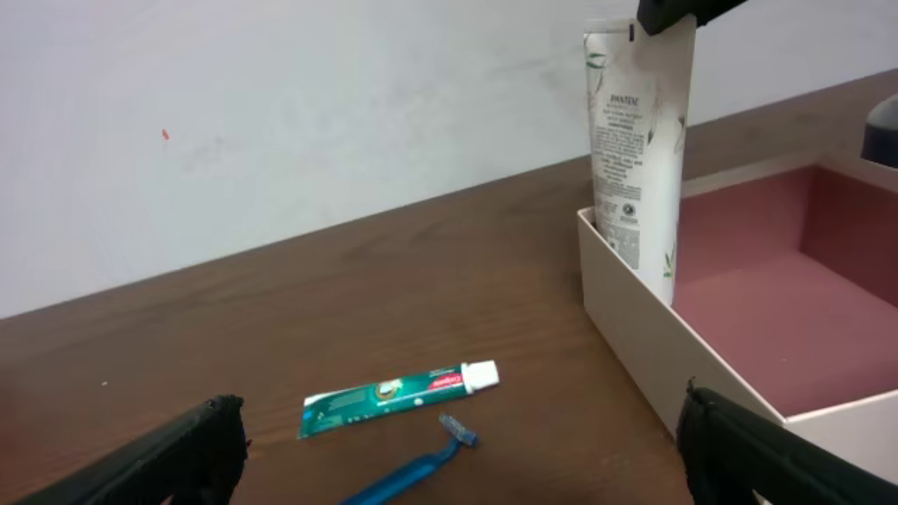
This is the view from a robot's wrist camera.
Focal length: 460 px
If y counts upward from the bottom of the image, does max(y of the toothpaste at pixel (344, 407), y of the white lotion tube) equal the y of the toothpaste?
no
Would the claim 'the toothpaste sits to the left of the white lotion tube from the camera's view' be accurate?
yes
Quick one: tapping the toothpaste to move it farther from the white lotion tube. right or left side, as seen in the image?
right
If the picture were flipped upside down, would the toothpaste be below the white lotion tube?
no
